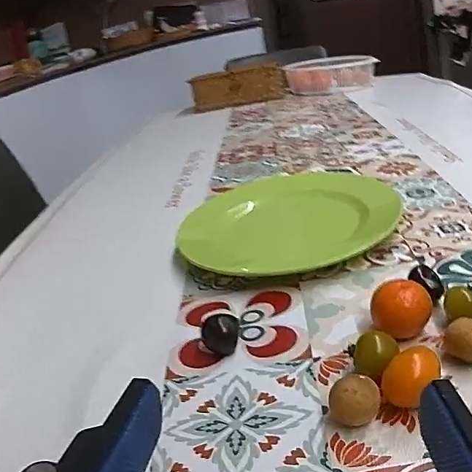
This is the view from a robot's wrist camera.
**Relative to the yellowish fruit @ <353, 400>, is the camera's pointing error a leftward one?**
Yes

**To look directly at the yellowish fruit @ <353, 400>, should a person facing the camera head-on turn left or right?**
Left

